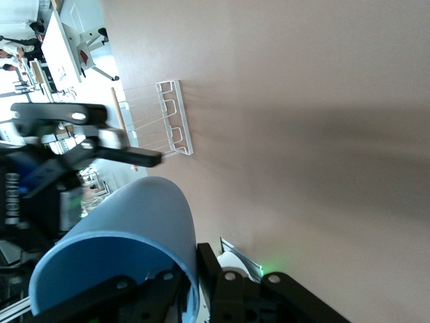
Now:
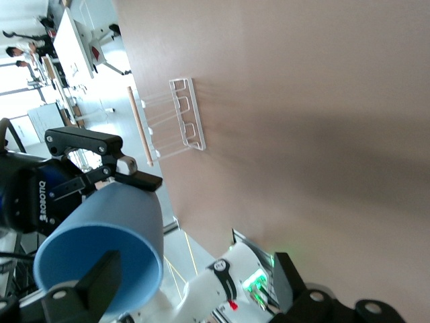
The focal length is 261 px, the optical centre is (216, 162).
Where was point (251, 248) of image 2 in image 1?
[240, 258]
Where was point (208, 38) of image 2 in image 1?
[195, 38]
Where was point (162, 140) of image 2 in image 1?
[149, 145]
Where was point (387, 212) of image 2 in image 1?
[382, 219]
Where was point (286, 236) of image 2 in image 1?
[276, 245]
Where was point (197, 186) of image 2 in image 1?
[185, 192]
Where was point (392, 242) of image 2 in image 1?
[387, 252]
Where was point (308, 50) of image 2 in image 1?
[297, 48]
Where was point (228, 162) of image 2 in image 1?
[216, 167]
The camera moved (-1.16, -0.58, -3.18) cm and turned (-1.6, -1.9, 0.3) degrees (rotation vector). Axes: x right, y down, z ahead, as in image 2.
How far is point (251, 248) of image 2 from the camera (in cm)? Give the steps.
Same point in image 1: (240, 258)
Lens distortion: small
Corrected for the turn = (240, 258) rotated by (1.6, 1.9, -0.3) degrees = (249, 250)
Disparity in x = 249 - 251 = -2 px, too small to triangulate
Depth ≈ 84.1 cm
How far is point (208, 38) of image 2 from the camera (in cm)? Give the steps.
Same point in image 1: (195, 38)
Lens distortion: small
Corrected for the turn = (195, 38) rotated by (1.6, 1.9, -0.3) degrees = (203, 29)
Disparity in y = 29 - 38 = -9 px, too small to triangulate
Depth ≈ 64.5 cm
